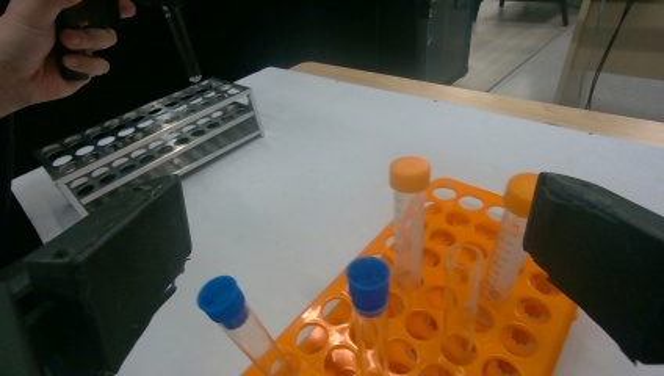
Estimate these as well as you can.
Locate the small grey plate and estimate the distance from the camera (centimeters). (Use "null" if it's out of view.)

null

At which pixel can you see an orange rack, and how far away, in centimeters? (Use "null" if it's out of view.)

(447, 329), 17 cm

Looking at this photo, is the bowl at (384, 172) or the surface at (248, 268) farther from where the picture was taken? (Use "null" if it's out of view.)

null

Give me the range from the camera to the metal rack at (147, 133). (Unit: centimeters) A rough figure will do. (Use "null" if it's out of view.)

39

